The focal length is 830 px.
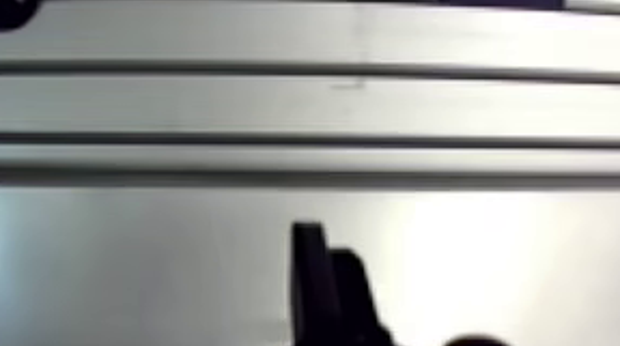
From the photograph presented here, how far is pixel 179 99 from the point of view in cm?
53.4

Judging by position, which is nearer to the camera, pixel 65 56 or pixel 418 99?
pixel 65 56

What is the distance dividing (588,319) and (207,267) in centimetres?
30.6

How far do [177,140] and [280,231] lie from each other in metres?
0.094

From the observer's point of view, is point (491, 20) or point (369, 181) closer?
point (491, 20)

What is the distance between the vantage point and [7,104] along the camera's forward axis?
0.523 metres

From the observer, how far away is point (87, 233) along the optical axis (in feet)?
1.820

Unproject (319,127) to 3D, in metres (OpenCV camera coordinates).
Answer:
(0.006, -0.030, 0.550)

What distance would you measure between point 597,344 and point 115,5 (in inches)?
18.06

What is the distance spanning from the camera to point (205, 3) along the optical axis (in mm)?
508

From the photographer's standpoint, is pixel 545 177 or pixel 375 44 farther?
pixel 545 177

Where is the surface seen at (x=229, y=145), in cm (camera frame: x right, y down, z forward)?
(-5.4, -1.9, 55.2)

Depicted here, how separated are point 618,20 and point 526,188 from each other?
13.6 centimetres

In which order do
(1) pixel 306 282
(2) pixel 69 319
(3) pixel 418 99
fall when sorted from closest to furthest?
(1) pixel 306 282 < (3) pixel 418 99 < (2) pixel 69 319

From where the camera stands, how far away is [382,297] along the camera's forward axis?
60.0 centimetres

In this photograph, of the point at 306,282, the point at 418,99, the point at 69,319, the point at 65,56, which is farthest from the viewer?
the point at 69,319

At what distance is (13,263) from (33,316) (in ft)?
0.158

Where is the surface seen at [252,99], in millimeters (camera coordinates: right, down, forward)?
(-37, -48, 538)

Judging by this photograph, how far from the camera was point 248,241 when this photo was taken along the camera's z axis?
1.870 ft

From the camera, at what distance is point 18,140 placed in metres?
0.536

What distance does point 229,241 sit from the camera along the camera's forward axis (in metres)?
0.569

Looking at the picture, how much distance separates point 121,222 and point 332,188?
0.146m

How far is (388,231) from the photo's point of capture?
0.579 metres
